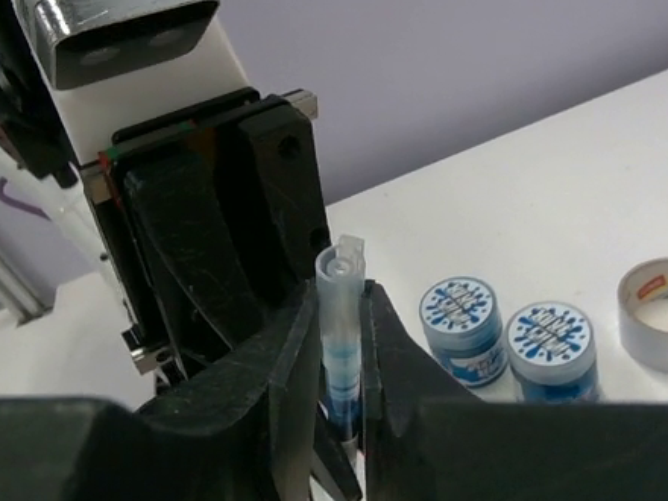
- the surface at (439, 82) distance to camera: 29.8 inches
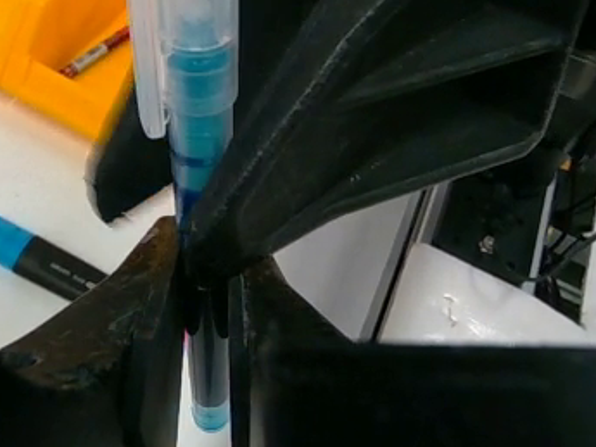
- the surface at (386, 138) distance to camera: 4.8 inches
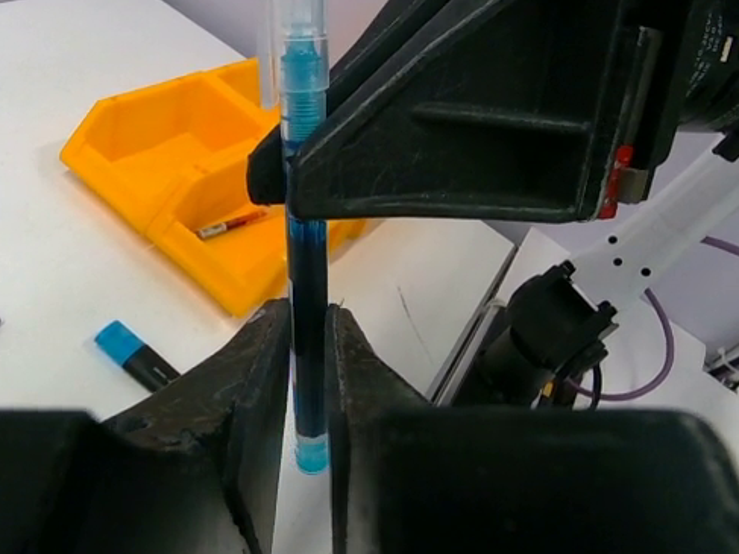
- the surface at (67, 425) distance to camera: 1.4 inches
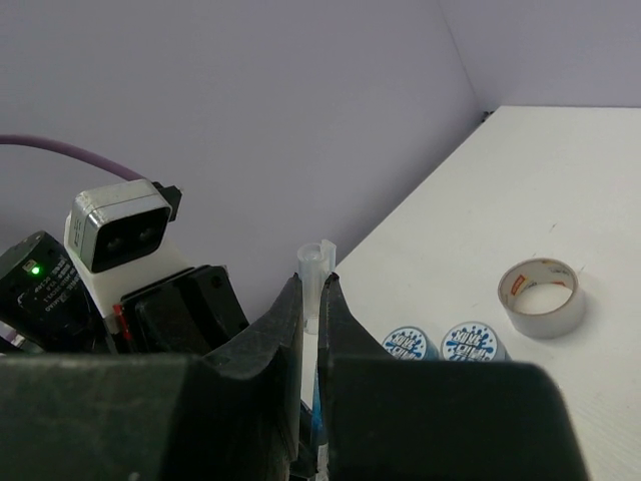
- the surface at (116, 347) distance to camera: 8.1 inches
